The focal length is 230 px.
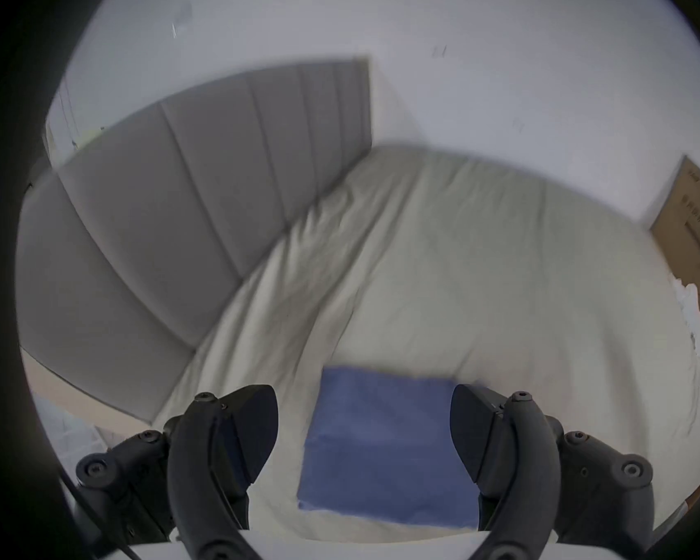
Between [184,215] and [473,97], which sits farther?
[473,97]

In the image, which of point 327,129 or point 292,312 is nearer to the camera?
point 292,312

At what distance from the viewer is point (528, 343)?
306 millimetres

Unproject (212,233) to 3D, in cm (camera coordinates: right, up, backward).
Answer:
(-23.2, 7.8, -34.7)

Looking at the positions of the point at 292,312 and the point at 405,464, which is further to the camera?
the point at 292,312

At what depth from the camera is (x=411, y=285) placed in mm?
414

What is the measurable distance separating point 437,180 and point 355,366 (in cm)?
63.4

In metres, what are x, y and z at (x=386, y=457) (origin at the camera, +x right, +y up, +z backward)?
(0.043, -0.226, -0.238)

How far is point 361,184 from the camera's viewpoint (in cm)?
69.6

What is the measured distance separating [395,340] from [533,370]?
0.24 meters

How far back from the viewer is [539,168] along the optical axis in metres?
0.67

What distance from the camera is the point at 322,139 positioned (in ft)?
1.81

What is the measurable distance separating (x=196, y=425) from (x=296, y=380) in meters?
0.28

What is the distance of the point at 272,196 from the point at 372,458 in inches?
19.57

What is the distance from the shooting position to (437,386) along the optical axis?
0.956ft

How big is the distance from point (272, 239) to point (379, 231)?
0.792 feet

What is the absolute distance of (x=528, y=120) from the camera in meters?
0.56

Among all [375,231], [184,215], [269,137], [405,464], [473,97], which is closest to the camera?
[405,464]

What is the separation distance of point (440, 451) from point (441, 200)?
0.60 metres

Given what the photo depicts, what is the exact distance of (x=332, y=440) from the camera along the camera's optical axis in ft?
0.84

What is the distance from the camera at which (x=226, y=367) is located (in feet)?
1.10

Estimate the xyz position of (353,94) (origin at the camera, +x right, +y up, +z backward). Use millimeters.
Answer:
(2, 625, -622)

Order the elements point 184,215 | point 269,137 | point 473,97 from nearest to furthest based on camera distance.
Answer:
point 184,215 < point 269,137 < point 473,97
